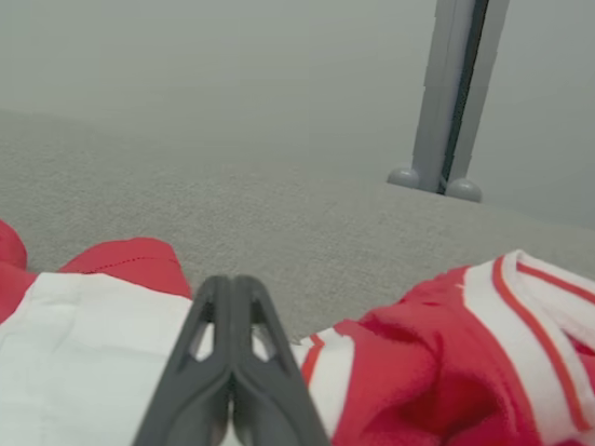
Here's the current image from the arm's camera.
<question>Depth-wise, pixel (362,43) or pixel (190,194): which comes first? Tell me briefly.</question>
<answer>Pixel (190,194) sits closer.</answer>
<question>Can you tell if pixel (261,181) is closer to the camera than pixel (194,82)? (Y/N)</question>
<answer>Y</answer>
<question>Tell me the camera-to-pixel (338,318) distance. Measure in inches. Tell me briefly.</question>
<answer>Pixel (338,318) sits about 9.5 in away.</answer>
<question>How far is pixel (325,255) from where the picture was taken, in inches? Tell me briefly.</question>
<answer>Maybe 11.4 in.</answer>
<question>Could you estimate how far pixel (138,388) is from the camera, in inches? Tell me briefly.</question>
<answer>It's about 5.4 in away.</answer>
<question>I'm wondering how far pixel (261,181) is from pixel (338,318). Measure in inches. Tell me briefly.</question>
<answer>Estimated: 6.2 in.</answer>
